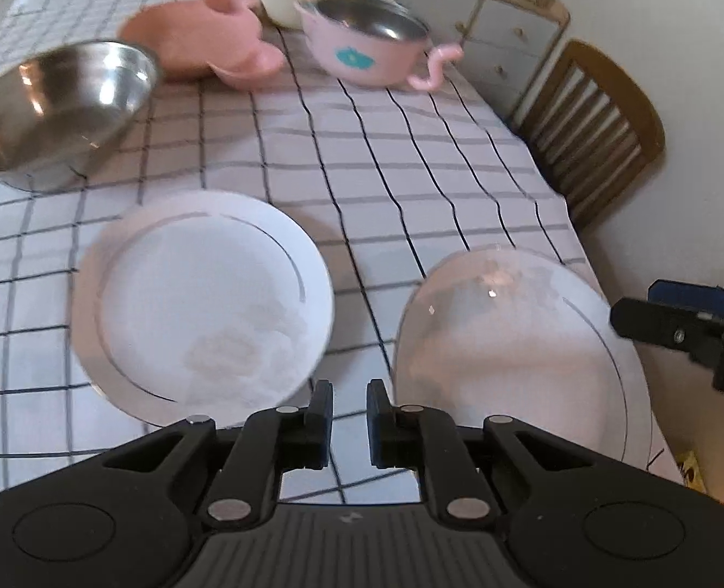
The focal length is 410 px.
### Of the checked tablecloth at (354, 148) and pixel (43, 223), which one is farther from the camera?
The checked tablecloth at (354, 148).

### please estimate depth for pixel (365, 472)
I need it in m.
0.209 metres.

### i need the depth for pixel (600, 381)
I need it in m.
0.259 metres.

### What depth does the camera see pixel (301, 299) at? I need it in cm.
24.7 centimetres.

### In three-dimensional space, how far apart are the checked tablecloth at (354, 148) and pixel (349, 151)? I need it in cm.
0.7 centimetres.

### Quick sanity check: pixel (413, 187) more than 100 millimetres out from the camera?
Yes.

